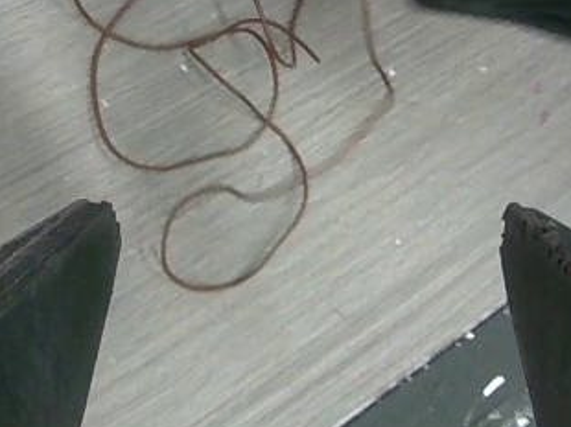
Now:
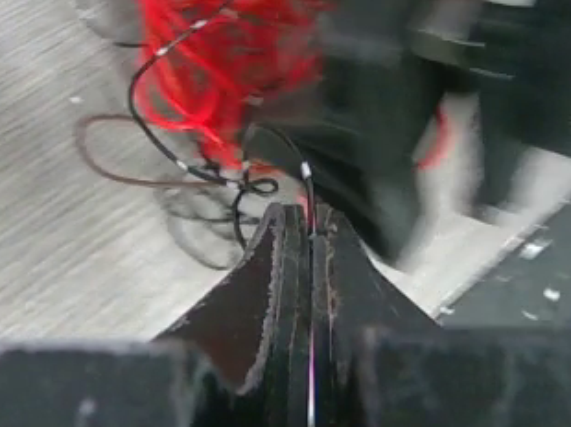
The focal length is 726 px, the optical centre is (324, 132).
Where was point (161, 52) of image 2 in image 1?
moved
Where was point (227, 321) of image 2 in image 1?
on the gripper
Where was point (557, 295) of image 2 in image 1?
out of view
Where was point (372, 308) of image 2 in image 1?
on the gripper
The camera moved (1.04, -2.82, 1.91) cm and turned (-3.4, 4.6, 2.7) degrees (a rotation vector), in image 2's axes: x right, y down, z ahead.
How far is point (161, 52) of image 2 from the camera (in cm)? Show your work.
Match in image 1: it moved, so can't triangulate
Depth ≈ 27.0 cm
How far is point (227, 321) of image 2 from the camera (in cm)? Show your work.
Match in image 1: it moves with the camera, so can't triangulate
Depth ≈ 8.5 cm
